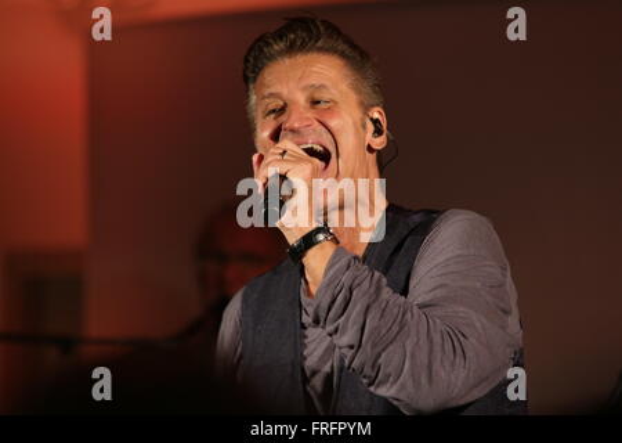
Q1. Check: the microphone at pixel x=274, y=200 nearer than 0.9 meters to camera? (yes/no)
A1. no

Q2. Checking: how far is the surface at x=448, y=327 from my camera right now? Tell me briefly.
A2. 1.97 meters from the camera.

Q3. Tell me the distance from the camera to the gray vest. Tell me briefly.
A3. Roughly 2.28 meters.

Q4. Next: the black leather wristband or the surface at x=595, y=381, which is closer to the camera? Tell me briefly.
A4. That would be the black leather wristband.

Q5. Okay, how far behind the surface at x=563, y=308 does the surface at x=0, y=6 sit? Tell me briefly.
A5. I'd say 0.37 meters.

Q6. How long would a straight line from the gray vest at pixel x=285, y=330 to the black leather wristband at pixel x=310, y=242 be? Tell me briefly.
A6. ~0.31 meters

